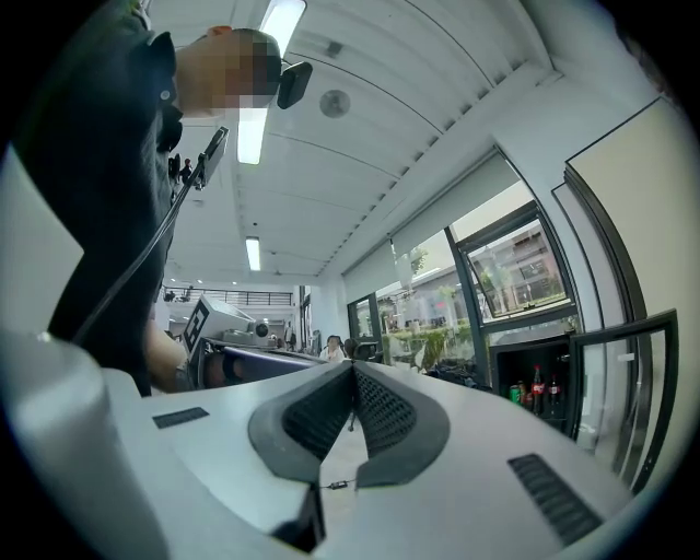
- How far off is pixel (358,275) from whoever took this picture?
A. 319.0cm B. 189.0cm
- A
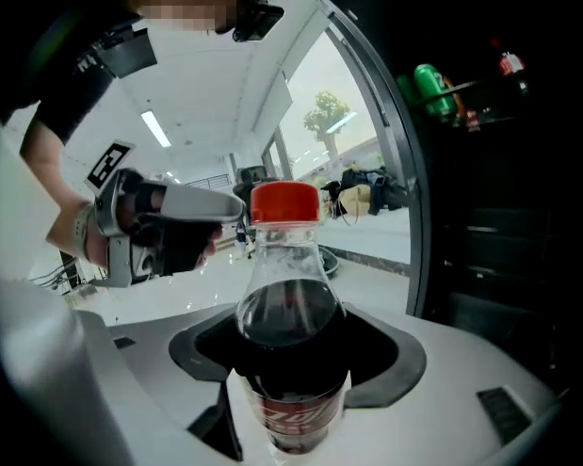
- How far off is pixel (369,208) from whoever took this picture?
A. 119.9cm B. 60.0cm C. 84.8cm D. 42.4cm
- C
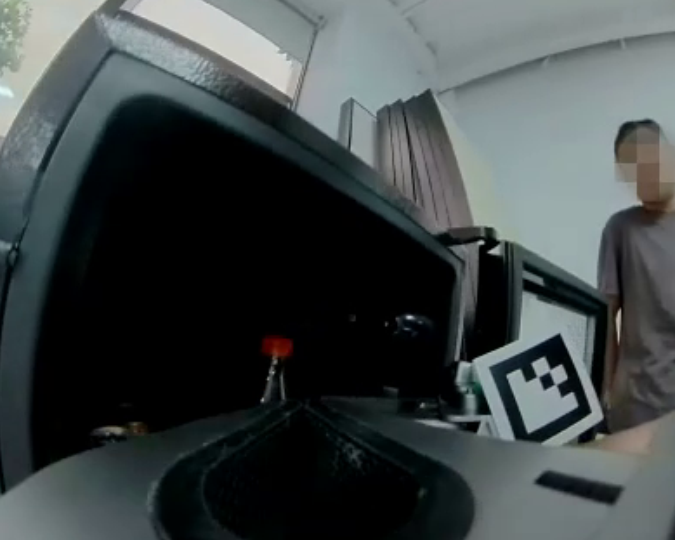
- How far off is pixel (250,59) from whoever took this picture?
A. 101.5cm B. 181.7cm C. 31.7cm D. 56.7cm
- A
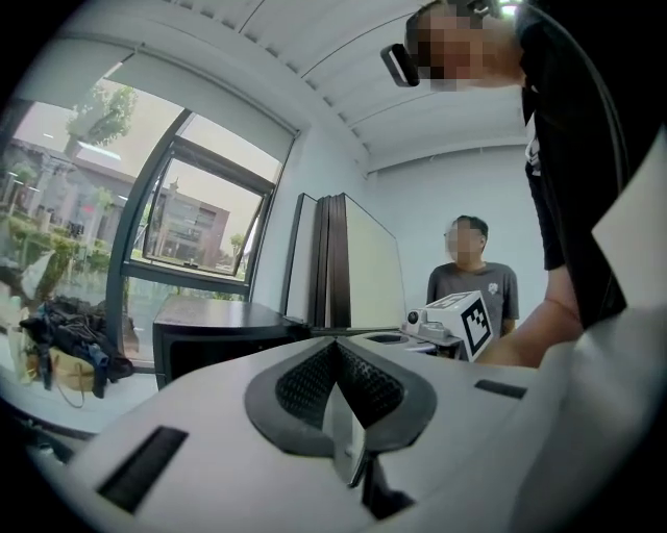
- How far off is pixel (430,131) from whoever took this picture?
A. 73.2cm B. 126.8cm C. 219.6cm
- B
